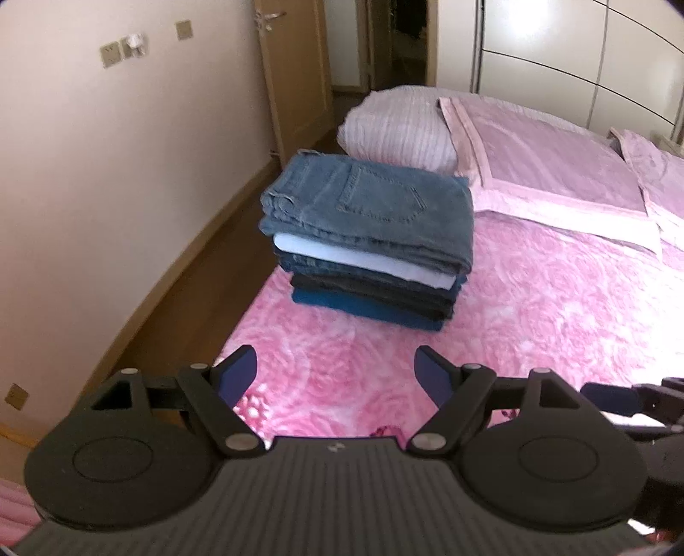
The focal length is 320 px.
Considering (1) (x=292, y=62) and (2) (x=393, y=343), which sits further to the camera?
(1) (x=292, y=62)

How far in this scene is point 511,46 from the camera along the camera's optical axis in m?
1.464

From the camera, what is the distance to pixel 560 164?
683 mm

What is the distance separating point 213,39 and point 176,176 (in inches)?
28.35

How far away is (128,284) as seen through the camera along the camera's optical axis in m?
1.156

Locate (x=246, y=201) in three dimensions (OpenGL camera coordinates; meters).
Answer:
(-0.534, 0.434, -1.834)

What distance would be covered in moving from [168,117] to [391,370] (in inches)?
52.33

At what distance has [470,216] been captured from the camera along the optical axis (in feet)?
1.528

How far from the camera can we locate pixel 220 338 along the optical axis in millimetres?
1208

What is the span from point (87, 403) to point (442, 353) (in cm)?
52.0

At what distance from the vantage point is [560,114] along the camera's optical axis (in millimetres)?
1652

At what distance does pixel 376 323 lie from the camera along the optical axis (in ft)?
1.809

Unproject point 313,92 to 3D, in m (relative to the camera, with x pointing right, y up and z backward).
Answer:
(-0.163, 1.352, -2.102)

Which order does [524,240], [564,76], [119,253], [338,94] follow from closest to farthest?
[524,240] < [119,253] < [564,76] < [338,94]

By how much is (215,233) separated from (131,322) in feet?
2.224

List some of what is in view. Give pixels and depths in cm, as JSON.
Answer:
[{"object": "pink pillow", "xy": [552, 167], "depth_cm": 68.1}, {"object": "pale ribbed pillow", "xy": [398, 128], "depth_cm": 82.2}]

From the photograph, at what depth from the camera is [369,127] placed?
838 mm

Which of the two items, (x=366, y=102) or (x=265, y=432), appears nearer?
(x=265, y=432)
